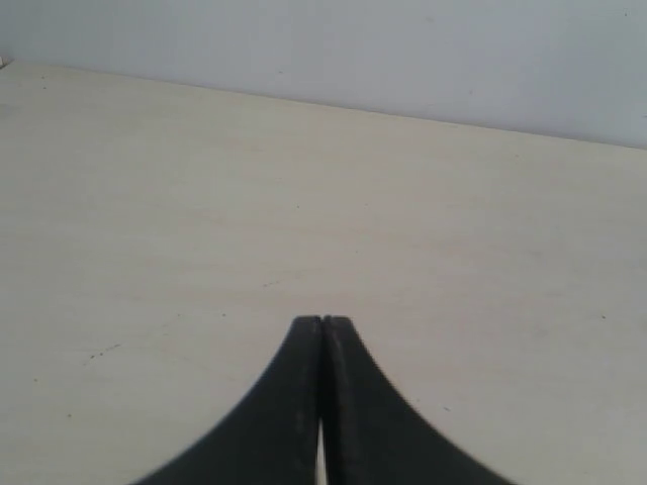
Compute the depth of the spot at x=625, y=76 in camera coordinates.
(1) 33.2 centimetres
(2) 65.0 centimetres
(3) 17.0 centimetres
=> 2
What distance is there between the spot at x=625, y=76 and the spot at x=27, y=171?
(1) 98.3 centimetres
(2) 70.0 centimetres
=> 2
Could you estimate how far the spot at x=524, y=288 is from the camera?
(1) 27.1 centimetres
(2) 41.0 centimetres
=> 2
